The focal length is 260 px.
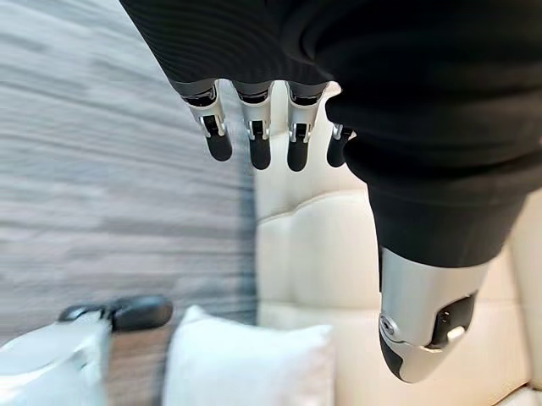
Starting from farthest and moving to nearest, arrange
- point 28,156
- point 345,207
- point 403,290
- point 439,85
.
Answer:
point 28,156 → point 345,207 → point 403,290 → point 439,85

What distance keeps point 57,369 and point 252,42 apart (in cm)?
34.2

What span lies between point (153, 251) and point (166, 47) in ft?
1.906

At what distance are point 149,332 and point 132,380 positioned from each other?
8.7 cm

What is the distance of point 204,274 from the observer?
0.637 metres

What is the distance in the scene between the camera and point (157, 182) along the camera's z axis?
24.73 inches

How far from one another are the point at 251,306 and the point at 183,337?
18.9 centimetres

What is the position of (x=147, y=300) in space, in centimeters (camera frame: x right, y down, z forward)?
(-26.9, 17.5, 55.8)

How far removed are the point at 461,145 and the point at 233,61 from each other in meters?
0.065

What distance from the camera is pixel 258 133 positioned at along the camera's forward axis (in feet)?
0.588

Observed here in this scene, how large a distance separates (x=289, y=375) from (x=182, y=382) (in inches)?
9.21

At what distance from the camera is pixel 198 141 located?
702mm

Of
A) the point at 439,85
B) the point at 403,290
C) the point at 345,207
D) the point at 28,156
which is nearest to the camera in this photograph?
the point at 439,85

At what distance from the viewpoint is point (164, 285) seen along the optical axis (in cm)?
58.8

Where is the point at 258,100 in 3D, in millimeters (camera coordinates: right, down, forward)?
(-10, -66, 151)

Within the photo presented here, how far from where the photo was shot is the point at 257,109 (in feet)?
0.520

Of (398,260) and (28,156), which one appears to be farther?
(28,156)

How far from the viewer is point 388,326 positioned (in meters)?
0.074

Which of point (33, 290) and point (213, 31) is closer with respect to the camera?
point (213, 31)

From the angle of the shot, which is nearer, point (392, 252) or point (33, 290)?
point (392, 252)

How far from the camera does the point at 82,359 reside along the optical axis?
0.301 metres

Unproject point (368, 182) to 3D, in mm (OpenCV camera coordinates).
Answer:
(21, -8, 60)

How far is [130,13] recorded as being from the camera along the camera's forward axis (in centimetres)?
6.7
